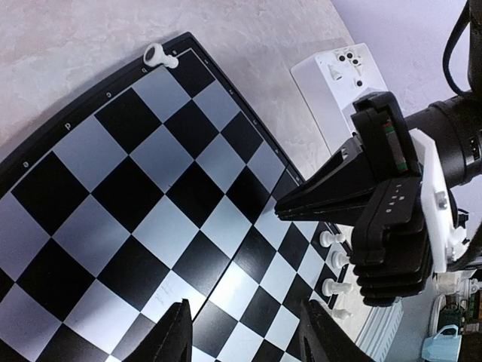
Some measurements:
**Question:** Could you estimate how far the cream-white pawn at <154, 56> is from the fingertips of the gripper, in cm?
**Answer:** Something like 16.1 cm.

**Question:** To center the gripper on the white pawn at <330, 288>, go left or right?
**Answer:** Right, that's it.

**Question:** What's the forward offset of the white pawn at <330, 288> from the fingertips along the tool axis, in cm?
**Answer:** The white pawn at <330, 288>: 9.9 cm.

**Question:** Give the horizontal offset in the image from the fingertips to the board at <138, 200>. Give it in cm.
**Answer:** 6.0 cm left, more or less.

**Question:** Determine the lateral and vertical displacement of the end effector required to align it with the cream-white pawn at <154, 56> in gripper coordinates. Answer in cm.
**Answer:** It's 5.9 cm left and 9.3 cm up in the gripper's frame.

